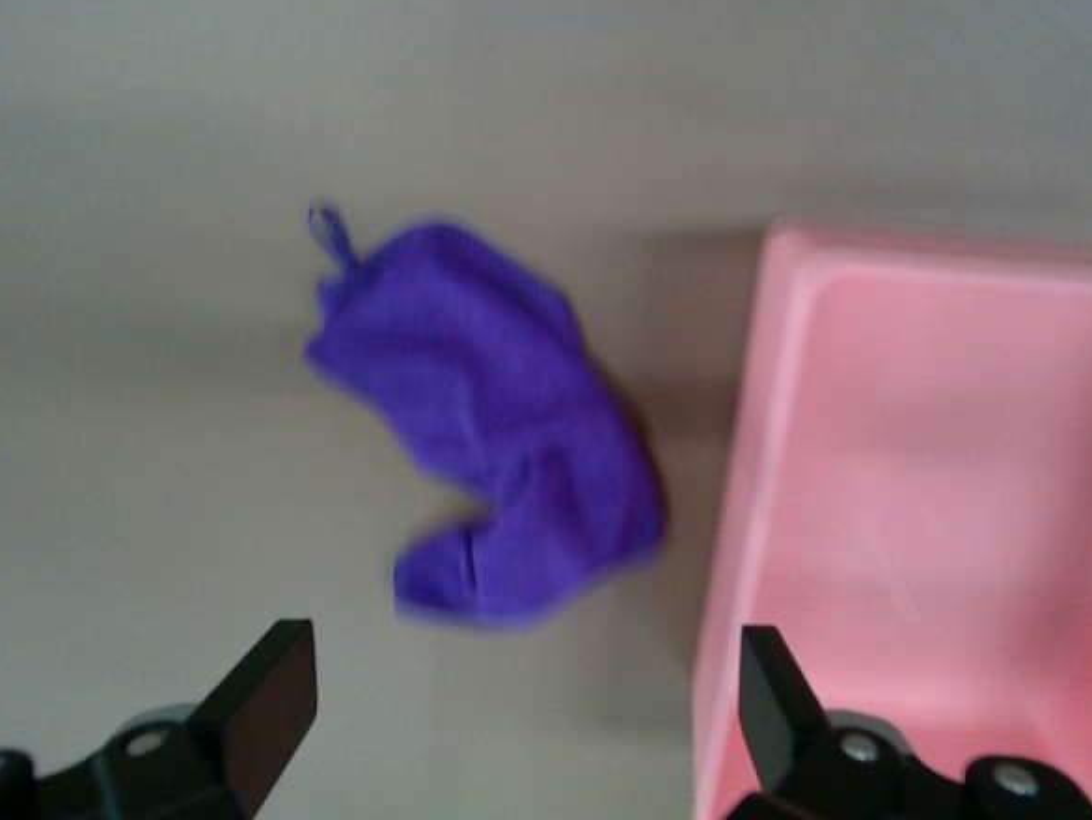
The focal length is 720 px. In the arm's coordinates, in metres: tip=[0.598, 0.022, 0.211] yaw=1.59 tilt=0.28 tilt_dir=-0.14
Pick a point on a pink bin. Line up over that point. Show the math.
Pink bin: at (947, 520)
Where the gripper would land: (574, 337)
Offset right in the picture ~ 0.202 m
Offset up in the picture ~ -0.107 m
Picture right, in the arm's axes = (cos(yaw), sin(yaw)) = (cos(1.59), sin(1.59)) = (-0.019, 1.000)
Picture up, in the arm's axes = (-sin(yaw), cos(yaw)) = (-1.000, -0.019)
Move = offset right * picture right + offset up * picture up = 0.202 * (-0.019, 1.000) + (-0.107) * (-1.000, -0.019) = (0.103, 0.204) m
New position = tip + move = (0.598, 0.022) + (0.103, 0.204) = (0.701, 0.226) m
Distance to move = sqrt(0.103**2 + 0.204**2) = 0.229 m
Lined up already (within 0.02 m)? 0.229 >= 0.02, so no
